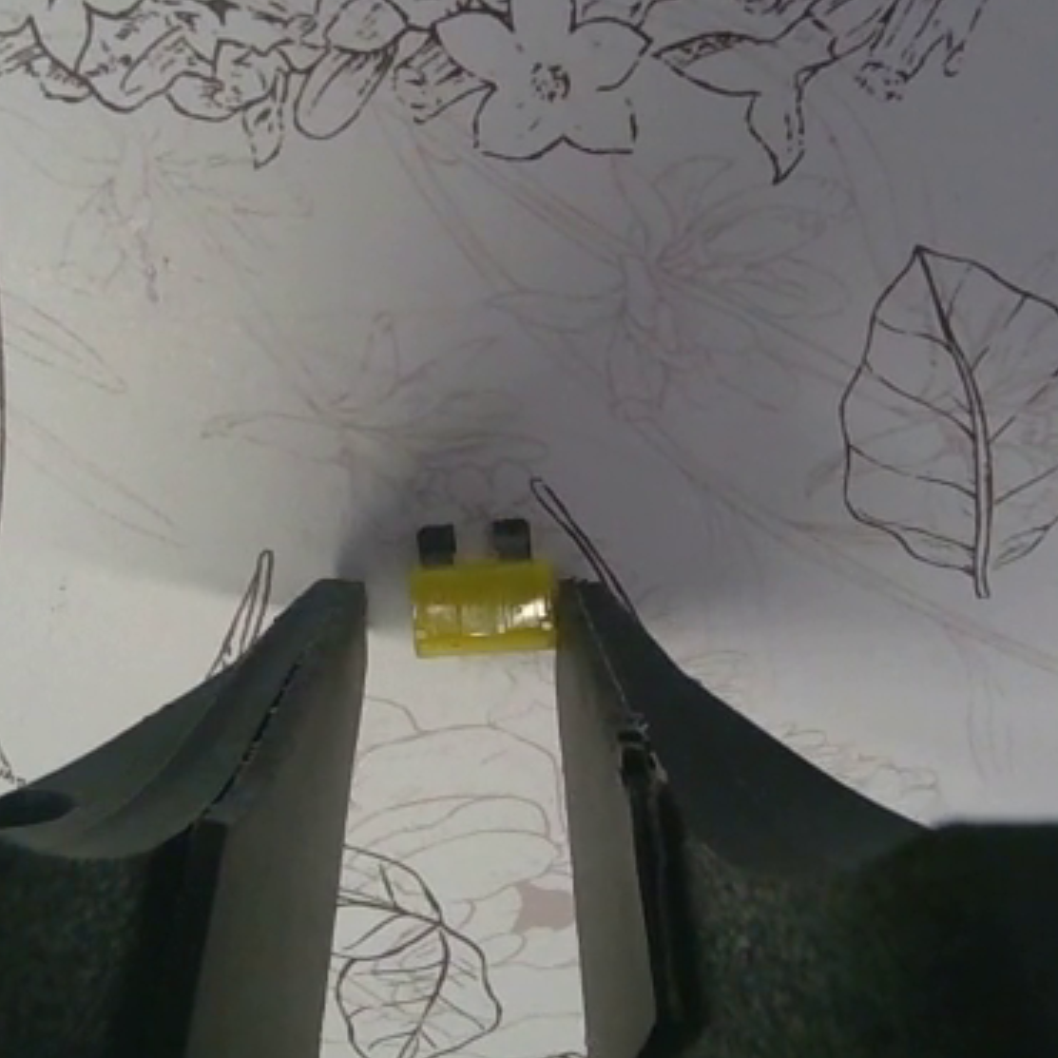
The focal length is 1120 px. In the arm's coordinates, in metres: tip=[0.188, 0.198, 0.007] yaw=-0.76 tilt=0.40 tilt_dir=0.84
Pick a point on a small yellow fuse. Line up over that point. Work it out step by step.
Small yellow fuse: at (483, 603)
Going straight down, the gripper lands at: (428, 609)
Offset right in the picture ≈ 0.006 m
Offset up in the picture ≈ 0.002 m
Picture right, in the arm's axes = (cos(yaw), sin(yaw)) = (cos(-0.76), sin(-0.76)) = (0.725, -0.689)
Picture up, in the arm's axes = (-sin(yaw), cos(yaw)) = (0.689, 0.725)
Move = offset right × picture right + offset up × picture up = 0.006 × (0.725, -0.689) + 0.002 × (0.689, 0.725) = (0.006, -0.003) m
Goal = tip + move = (0.188, 0.198) + (0.006, -0.003) = (0.194, 0.195) m
Length of the move = √(0.006² + (-0.003)²) = 0.007 m
Lined up before moving (within 0.02 m)? 0.007 < 0.02, so yes
